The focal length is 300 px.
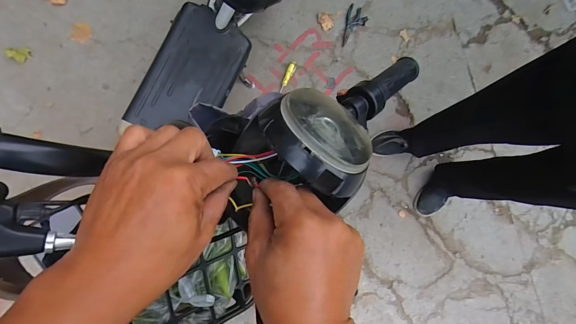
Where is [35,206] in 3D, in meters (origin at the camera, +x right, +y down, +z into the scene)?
(-0.167, 0.029, 0.194)

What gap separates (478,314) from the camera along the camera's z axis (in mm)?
1231

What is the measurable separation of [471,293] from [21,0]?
6.946ft

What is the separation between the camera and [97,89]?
1.144 metres

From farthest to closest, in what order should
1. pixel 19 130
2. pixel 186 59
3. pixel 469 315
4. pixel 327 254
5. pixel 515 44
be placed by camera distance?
pixel 515 44 → pixel 469 315 → pixel 19 130 → pixel 186 59 → pixel 327 254

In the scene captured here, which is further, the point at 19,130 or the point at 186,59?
the point at 19,130

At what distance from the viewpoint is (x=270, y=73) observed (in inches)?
48.55

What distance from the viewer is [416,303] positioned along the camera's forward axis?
1.206 metres

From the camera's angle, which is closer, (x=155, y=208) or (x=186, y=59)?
(x=155, y=208)

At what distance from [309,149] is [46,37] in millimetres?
1390

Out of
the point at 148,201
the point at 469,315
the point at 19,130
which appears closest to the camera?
the point at 148,201

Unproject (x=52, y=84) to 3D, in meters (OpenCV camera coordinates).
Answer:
(-0.920, -0.303, 1.131)

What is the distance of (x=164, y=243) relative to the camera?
0.181 meters

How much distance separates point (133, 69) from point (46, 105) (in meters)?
0.357

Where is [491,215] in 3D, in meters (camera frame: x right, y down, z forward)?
(0.829, 0.216, 1.271)

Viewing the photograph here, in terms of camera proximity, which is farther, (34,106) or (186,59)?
(34,106)

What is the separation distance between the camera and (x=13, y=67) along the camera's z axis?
111.4 cm

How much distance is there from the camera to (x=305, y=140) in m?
0.234

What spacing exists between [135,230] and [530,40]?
1.761 m

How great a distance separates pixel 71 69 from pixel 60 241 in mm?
1241

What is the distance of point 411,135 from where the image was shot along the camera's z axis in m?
1.149

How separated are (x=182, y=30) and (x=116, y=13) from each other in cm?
47.2

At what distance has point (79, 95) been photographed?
113.9 cm
